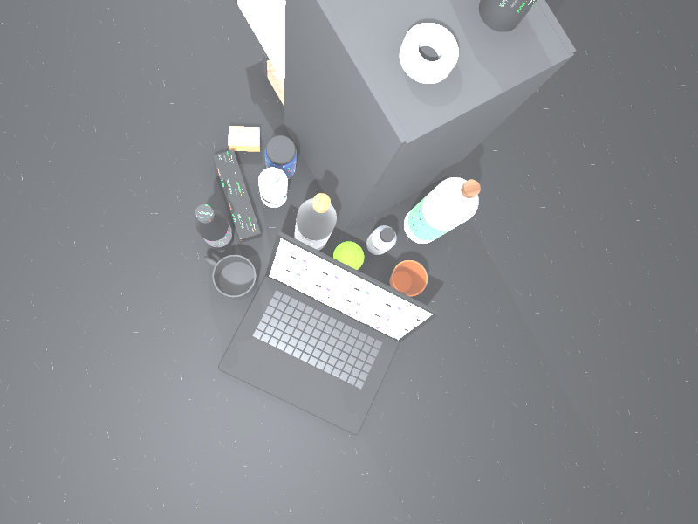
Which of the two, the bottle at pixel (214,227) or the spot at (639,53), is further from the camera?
spot at (639,53)
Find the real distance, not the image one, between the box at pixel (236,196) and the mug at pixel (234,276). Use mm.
176
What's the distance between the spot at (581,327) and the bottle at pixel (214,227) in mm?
877
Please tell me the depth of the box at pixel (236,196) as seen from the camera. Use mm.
1073
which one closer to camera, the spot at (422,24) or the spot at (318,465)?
spot at (422,24)
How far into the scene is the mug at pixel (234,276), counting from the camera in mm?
1079
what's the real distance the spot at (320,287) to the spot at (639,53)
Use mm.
1068
